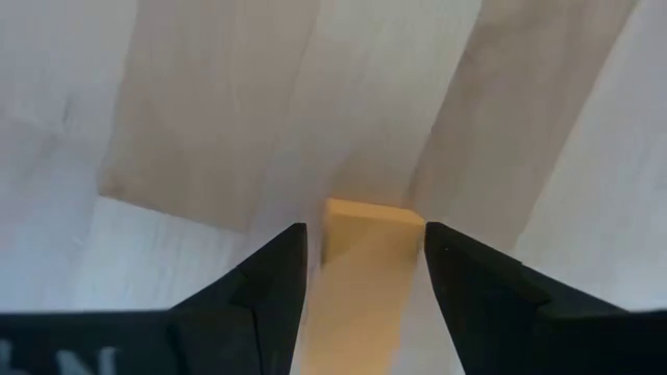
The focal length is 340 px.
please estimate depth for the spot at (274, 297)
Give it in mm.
72
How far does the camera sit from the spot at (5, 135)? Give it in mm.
96
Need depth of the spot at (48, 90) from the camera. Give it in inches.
3.7
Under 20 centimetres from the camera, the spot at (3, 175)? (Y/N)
Y
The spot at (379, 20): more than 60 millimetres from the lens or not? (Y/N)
Y
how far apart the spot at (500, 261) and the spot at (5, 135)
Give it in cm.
13.8
